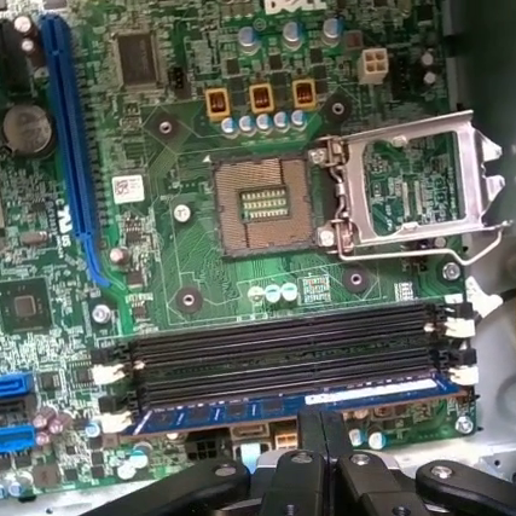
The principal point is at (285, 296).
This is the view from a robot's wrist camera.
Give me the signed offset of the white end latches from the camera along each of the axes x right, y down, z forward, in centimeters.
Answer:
[7.3, 1.2, 19.9]
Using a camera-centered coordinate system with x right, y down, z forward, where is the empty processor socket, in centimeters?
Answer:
[-1.1, -4.0, 20.8]
